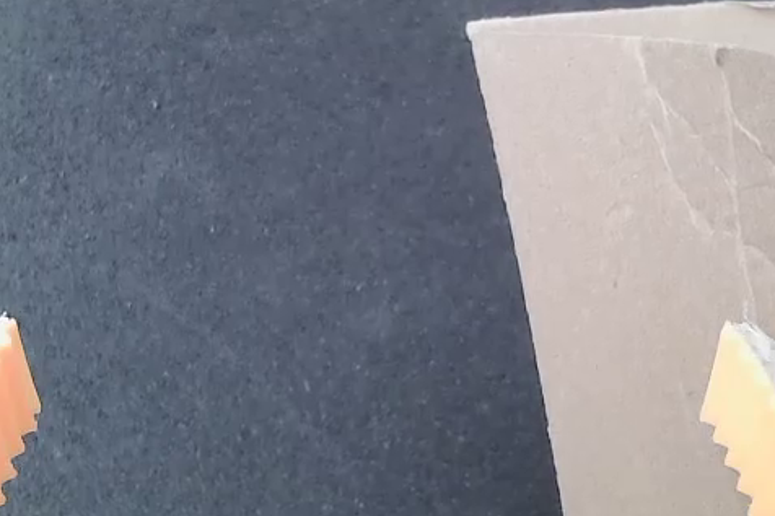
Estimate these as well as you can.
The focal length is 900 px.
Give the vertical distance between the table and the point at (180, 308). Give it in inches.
0.0
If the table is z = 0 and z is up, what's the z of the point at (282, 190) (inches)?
0.0
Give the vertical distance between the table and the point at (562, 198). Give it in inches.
3.9
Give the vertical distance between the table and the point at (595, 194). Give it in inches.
4.0
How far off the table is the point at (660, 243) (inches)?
4.0
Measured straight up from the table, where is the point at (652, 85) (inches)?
4.2
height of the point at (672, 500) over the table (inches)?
3.8
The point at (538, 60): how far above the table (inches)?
4.0
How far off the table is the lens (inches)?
10.3
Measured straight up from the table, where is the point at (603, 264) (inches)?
3.9
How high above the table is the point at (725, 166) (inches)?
4.2
